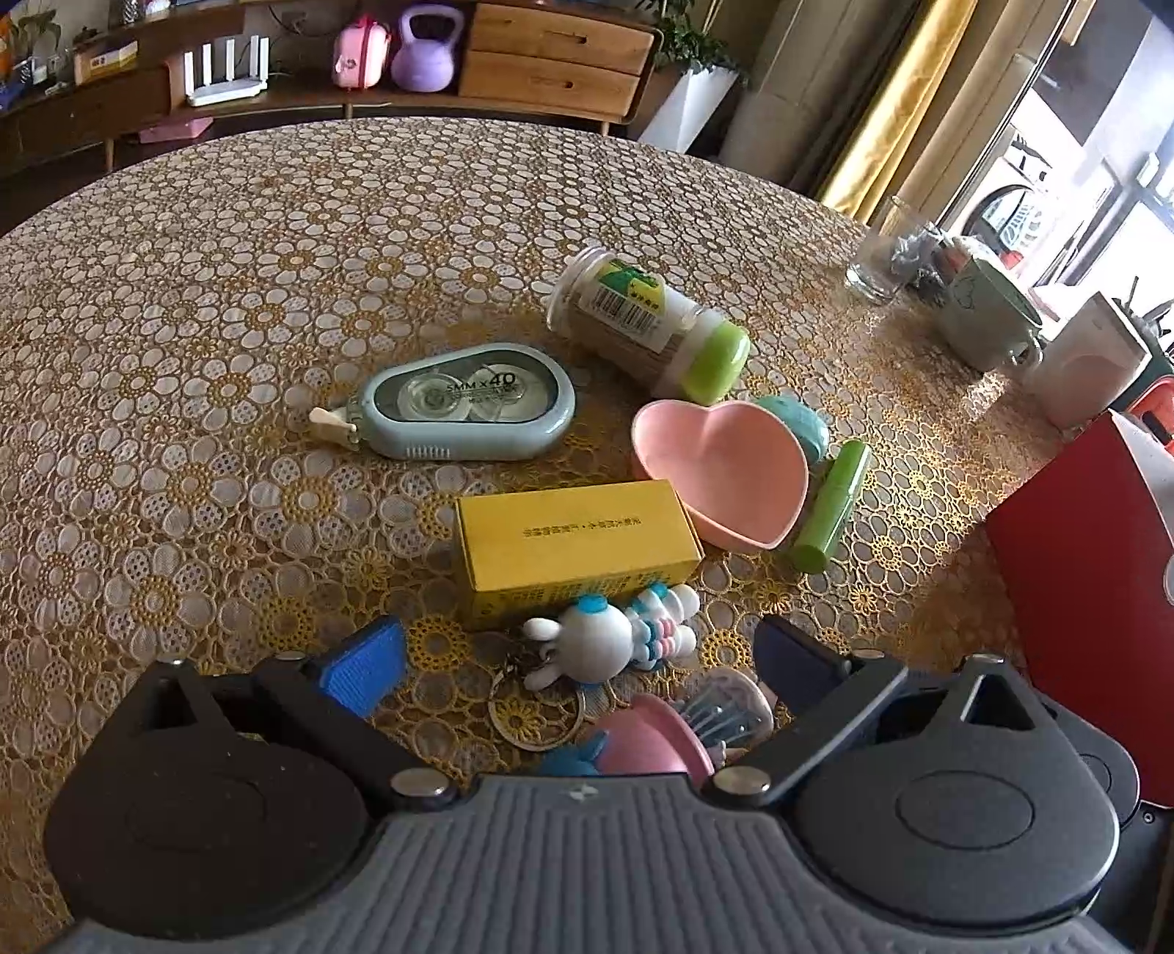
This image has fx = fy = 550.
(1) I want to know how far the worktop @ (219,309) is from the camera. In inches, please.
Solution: around 8.1 inches
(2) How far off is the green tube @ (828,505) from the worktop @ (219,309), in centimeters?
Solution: around 28.6 centimeters
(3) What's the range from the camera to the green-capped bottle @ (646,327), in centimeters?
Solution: around 20.9 centimeters
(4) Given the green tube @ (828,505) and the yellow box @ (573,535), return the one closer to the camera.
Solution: the yellow box
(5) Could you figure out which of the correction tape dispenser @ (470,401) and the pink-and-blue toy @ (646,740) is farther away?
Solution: the correction tape dispenser
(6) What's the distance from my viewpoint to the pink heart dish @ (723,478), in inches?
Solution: around 8.6 inches
